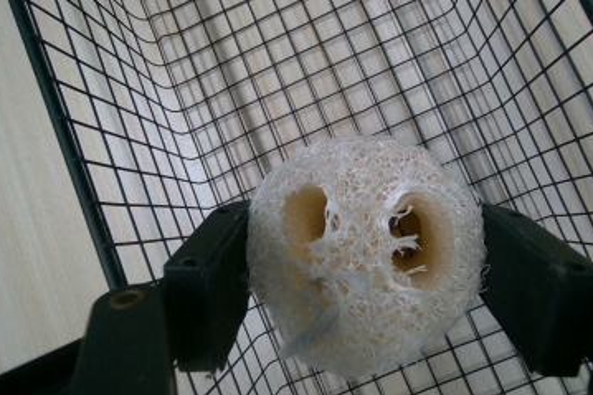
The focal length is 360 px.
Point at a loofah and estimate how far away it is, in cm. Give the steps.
Location: (365, 243)
Edge pixels: (355, 139), (378, 372)
Size in the image = √((378 − 355)² + (372 − 139)²) = 234 px
Actual size ≈ 5.4 cm
Depth = focal length × actual size ÷ size in the image = 360 × 5.4 ÷ 234 = 8.3 cm
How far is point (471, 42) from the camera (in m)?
0.169
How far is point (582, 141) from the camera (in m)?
0.160
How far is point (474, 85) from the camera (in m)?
0.168
